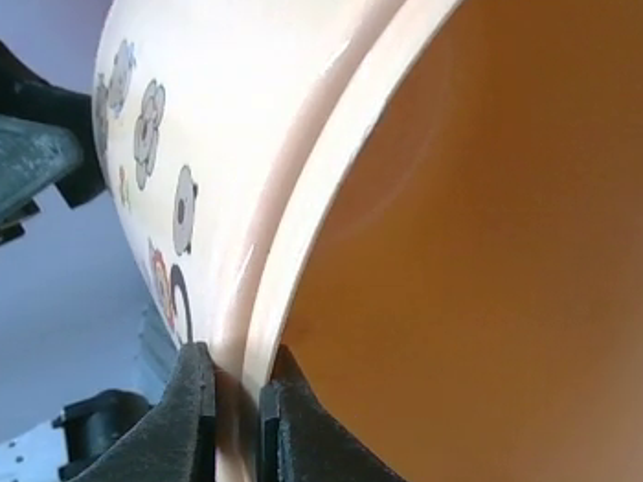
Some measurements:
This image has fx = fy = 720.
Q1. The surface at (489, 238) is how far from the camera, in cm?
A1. 24.3 centimetres.

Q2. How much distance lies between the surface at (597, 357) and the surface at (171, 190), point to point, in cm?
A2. 14.6 centimetres.

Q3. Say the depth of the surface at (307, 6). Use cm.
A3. 12.9 centimetres.

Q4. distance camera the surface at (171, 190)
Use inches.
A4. 6.1 inches.

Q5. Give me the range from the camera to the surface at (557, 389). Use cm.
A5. 22.7 centimetres.

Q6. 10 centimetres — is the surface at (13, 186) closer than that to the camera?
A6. No.

